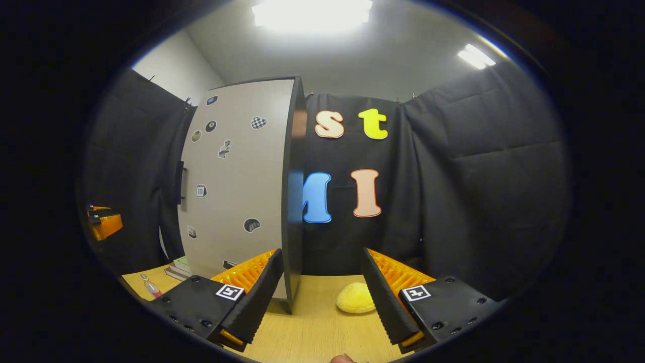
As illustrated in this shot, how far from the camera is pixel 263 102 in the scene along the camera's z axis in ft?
1.077

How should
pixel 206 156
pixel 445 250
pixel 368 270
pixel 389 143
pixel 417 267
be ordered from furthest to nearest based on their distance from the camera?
pixel 389 143
pixel 417 267
pixel 445 250
pixel 206 156
pixel 368 270

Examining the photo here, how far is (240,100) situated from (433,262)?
1.160 meters

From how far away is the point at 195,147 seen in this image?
0.318m

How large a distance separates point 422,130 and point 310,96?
0.852 meters

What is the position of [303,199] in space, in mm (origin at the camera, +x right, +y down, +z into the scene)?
(-113, 89, 882)

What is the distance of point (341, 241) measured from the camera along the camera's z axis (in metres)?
0.891

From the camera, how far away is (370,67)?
4.029 ft

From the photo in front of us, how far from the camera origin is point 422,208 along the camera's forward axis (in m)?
0.807

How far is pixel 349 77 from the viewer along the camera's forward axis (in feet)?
3.861

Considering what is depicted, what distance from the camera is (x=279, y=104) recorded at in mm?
325

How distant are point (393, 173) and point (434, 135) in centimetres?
38.2

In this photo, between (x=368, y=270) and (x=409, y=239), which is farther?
(x=409, y=239)

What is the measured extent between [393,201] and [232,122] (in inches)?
36.48

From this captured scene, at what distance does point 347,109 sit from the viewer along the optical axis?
1045 mm

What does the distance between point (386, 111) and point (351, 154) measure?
0.540 metres

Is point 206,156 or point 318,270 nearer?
point 206,156

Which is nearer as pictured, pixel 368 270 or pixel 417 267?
pixel 368 270

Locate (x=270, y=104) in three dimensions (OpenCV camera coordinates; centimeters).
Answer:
(-12.8, -22.2, 32.6)

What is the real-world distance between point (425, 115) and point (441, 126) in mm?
191

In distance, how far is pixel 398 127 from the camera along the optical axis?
1.016 metres

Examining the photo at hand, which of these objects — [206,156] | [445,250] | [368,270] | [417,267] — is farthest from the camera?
[417,267]

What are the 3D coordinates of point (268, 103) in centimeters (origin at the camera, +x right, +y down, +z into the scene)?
(-13.2, -22.4, 32.7)
